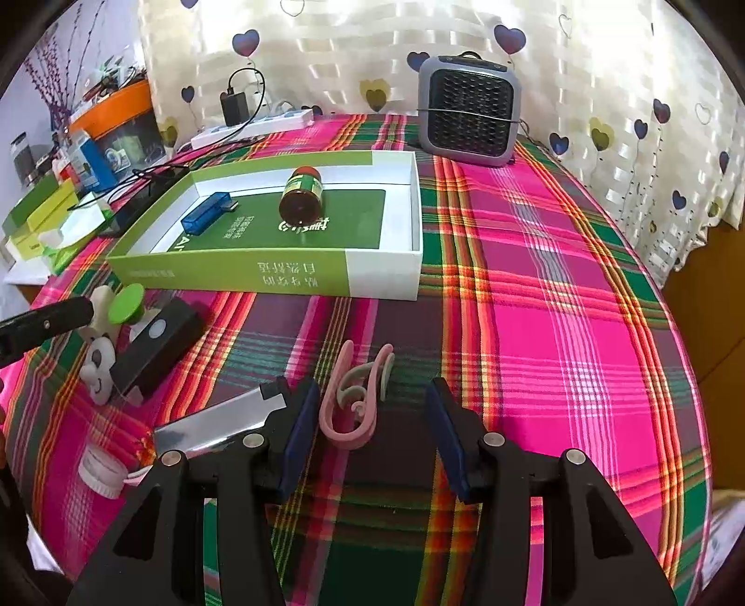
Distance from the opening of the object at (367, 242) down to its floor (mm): 33
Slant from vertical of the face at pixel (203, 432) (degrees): 89
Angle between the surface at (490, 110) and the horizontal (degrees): 80
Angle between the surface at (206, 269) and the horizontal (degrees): 88
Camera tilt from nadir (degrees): 41
